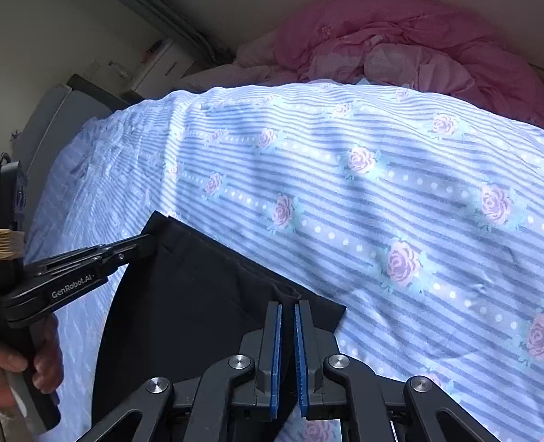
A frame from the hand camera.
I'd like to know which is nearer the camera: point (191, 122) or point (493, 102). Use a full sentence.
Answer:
In this photo, of point (191, 122) and point (493, 102), the one closer to the camera is point (191, 122).
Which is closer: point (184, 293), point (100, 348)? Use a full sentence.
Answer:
Comparing how far point (184, 293) and point (100, 348) are from the camera, the nearer is point (184, 293).
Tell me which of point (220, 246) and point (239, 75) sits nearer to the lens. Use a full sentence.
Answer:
Of point (220, 246) and point (239, 75), the one in front from the camera's view is point (220, 246).
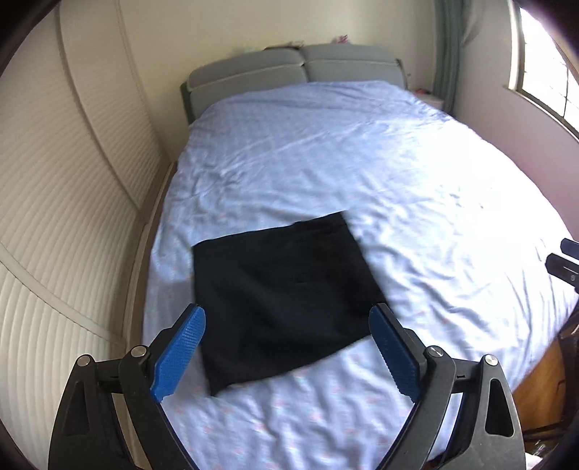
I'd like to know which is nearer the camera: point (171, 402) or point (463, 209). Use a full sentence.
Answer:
In this photo, of point (171, 402) and point (463, 209), the one closer to the camera is point (171, 402).
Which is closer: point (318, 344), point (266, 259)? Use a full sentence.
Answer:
Comparing how far point (318, 344) and point (266, 259) are from the camera, the nearer is point (318, 344).
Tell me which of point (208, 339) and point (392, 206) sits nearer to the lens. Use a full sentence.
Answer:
Of point (208, 339) and point (392, 206), the one in front from the camera's view is point (208, 339).
